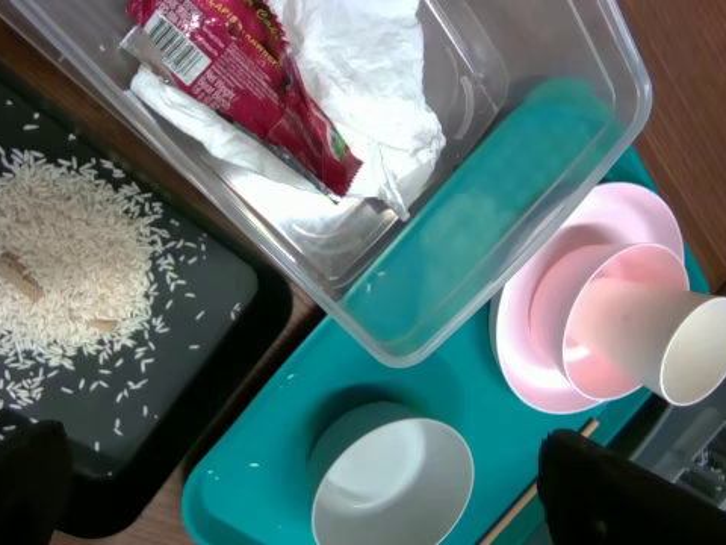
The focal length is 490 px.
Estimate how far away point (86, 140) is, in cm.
25.6
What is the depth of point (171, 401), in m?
0.31
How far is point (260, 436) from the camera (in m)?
0.34
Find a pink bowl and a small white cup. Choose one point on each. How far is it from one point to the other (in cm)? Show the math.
Pink bowl: at (646, 264), depth ≈ 35.5 cm
Small white cup: at (663, 332), depth ≈ 31.0 cm
Offset in the image plane ≈ 4.9 cm
Depth offset = 35.5 − 31.0 = 4.5 cm
Distance = √(offset in the image plane² + depth offset²) = √(4.9² + 4.5²) = 6.7 cm
